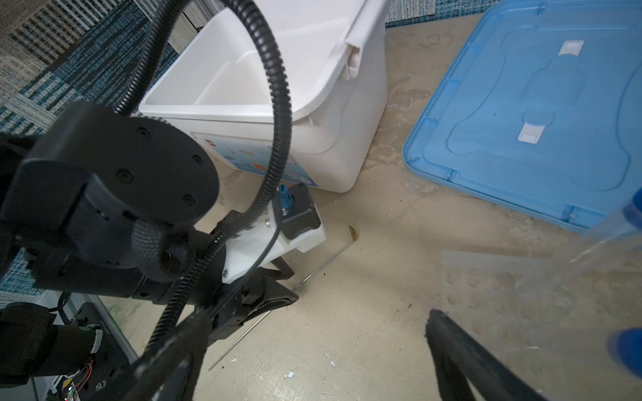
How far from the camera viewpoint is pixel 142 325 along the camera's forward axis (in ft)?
1.20

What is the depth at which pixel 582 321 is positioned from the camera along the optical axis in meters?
0.18

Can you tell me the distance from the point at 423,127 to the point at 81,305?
0.69 metres

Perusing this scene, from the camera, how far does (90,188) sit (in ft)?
0.31

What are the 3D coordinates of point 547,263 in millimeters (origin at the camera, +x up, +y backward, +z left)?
(-57, -210, -214)

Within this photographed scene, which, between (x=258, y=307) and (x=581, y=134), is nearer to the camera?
(x=258, y=307)

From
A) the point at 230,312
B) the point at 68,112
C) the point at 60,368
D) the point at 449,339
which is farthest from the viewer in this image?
the point at 60,368

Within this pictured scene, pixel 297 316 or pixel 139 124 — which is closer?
pixel 139 124

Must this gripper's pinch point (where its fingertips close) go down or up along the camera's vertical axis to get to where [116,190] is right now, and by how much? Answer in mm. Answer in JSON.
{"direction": "up", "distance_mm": 53}

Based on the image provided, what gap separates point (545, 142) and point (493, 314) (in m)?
0.19

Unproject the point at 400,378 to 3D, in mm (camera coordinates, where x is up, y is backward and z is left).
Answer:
(-159, -213, -78)

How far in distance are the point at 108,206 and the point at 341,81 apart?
191 millimetres

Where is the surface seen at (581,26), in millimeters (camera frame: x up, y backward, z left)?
(213, -300, -350)

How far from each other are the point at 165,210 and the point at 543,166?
0.34m

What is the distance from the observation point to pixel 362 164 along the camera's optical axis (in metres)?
0.33

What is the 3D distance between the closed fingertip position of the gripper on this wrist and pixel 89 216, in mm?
106

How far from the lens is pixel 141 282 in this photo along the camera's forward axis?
0.492ft

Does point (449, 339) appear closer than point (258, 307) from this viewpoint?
Yes

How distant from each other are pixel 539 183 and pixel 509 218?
0.149ft

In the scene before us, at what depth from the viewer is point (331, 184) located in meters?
0.31

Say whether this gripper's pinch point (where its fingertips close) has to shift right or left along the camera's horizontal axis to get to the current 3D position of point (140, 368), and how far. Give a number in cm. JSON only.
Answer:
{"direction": "left", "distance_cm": 5.0}

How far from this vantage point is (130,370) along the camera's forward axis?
0.06 meters

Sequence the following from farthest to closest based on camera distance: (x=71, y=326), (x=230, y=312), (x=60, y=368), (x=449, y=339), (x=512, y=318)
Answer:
(x=71, y=326) → (x=60, y=368) → (x=512, y=318) → (x=230, y=312) → (x=449, y=339)

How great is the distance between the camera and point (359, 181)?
329 millimetres

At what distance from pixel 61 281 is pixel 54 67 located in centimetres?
64.5

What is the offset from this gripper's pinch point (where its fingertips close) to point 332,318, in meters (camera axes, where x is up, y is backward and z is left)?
(-0.080, -0.166, -0.018)

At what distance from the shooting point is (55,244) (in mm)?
104
